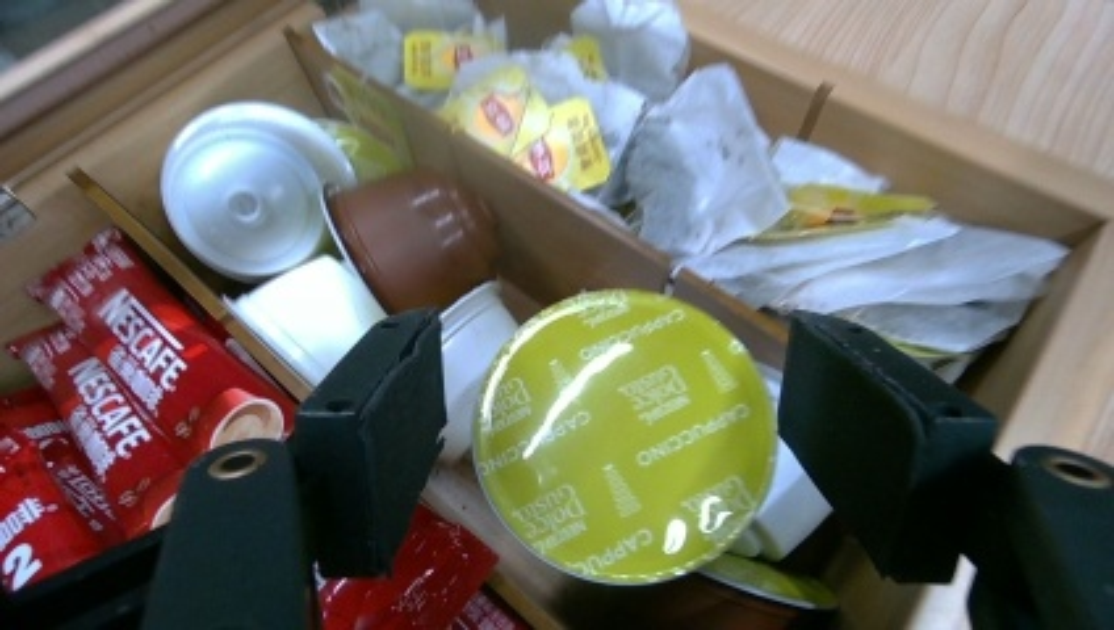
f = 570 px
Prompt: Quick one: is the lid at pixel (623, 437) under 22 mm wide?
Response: Nope

